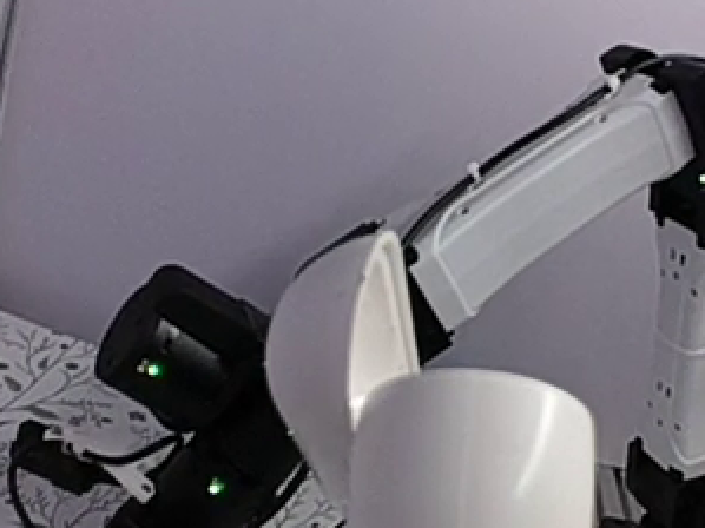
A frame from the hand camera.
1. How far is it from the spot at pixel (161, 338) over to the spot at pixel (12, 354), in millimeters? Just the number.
459
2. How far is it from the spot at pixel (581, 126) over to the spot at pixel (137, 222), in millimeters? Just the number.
560
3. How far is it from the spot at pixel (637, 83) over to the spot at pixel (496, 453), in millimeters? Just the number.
391
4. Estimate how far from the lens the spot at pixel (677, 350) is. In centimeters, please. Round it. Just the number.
51
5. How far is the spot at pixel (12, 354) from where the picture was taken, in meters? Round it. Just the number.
0.76
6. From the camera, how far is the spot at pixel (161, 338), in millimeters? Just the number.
383
